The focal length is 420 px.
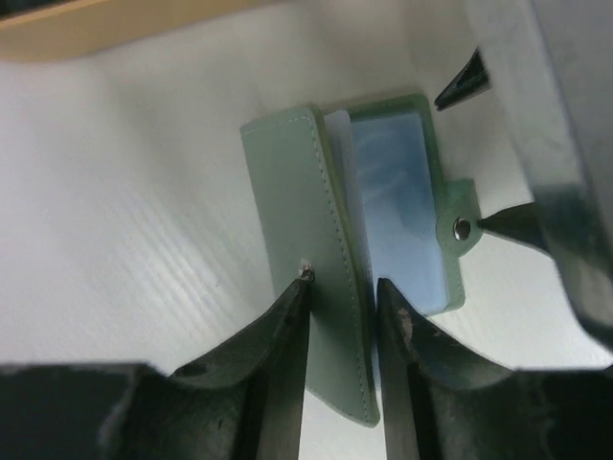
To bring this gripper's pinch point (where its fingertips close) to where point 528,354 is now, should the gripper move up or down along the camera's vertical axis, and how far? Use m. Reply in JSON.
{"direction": "down", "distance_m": 0.047}

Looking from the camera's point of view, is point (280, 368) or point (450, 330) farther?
point (450, 330)

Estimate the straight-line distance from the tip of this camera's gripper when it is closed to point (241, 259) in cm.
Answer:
6.1

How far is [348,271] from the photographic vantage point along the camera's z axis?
0.416 ft

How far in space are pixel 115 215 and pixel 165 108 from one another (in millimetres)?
50

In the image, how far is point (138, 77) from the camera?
0.180 meters

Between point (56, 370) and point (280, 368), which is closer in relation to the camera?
point (56, 370)

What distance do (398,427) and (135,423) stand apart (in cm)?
5.8

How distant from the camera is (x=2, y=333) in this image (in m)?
0.191

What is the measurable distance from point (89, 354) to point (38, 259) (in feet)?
0.154

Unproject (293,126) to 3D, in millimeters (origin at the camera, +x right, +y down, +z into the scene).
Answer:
(-4, -35, 140)

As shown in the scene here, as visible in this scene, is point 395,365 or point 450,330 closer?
point 395,365

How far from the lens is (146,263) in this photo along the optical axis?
0.624 ft

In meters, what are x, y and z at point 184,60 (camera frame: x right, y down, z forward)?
(-0.051, -0.071, 0.179)

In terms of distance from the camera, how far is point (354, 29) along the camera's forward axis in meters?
0.181

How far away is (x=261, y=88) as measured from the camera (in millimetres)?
182

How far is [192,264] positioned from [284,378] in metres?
0.123

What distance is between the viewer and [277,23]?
17.9cm

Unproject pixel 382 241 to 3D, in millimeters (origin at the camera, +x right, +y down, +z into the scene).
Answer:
(36, 5, 190)

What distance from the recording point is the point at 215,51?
0.589 ft

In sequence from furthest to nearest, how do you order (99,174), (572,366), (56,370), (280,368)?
(572,366), (99,174), (280,368), (56,370)

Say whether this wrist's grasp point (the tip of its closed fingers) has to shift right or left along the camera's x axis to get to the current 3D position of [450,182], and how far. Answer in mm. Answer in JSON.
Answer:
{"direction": "right", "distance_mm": 55}

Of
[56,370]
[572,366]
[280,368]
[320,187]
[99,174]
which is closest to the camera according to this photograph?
[56,370]

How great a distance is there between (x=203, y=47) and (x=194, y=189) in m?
0.060

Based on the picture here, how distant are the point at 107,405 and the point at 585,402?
3.6 centimetres

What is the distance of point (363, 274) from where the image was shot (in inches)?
5.15

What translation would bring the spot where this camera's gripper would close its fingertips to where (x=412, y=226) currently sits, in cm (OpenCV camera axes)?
(3.6, -2.1, 4.2)
